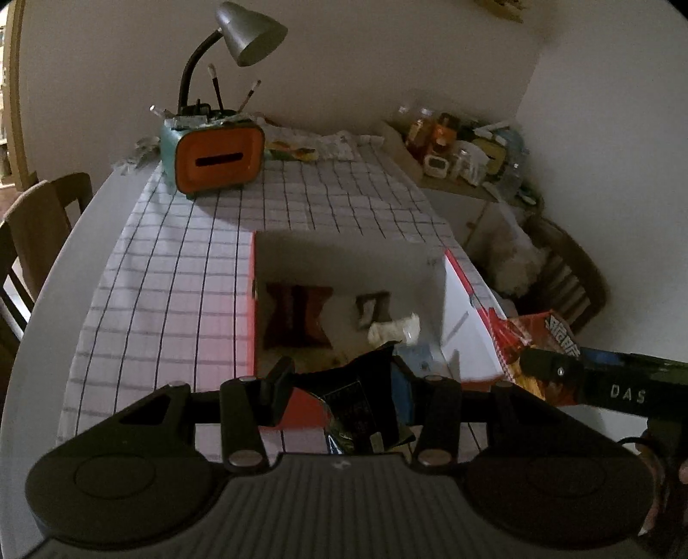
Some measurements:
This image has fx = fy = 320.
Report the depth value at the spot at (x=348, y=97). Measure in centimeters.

around 92.4 centimeters

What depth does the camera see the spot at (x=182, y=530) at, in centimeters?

around 3.6 centimeters

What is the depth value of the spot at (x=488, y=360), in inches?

around 13.8 inches

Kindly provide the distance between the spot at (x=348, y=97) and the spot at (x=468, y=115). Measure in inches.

around 19.2 inches

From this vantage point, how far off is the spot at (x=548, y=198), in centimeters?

around 100.2 centimeters

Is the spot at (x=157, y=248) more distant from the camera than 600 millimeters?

no

